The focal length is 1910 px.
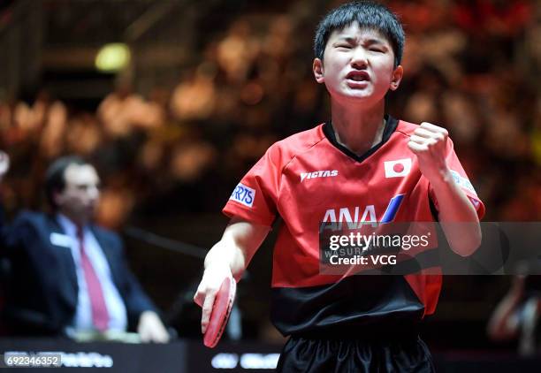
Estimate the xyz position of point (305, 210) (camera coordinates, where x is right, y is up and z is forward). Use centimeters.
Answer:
(10, -7, 546)

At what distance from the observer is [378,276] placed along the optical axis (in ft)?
17.6

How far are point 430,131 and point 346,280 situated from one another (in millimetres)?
542

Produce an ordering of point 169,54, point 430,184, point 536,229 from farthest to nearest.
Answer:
point 169,54 > point 536,229 > point 430,184

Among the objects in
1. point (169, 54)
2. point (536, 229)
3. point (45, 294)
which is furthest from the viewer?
point (169, 54)

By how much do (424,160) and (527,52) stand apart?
1491 cm

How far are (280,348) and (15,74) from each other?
1203 cm

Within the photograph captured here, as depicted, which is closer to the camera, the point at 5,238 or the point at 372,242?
the point at 372,242

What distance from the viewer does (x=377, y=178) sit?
5418 mm

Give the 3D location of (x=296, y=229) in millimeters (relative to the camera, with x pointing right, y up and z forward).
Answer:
(74, -122, 5441)

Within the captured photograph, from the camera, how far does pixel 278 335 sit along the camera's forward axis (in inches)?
563

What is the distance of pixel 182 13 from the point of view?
22.3m

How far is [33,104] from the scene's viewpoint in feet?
56.2

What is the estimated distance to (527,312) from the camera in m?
11.5

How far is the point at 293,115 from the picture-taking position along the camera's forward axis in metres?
17.0

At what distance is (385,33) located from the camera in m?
5.49

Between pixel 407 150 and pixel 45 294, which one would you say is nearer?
pixel 407 150

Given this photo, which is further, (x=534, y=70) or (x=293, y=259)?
(x=534, y=70)

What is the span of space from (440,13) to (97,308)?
30.0ft

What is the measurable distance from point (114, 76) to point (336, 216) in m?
16.9

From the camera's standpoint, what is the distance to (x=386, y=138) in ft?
18.4

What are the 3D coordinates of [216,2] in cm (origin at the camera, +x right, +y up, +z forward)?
(-65, 219, 2262)

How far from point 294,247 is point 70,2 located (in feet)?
50.3
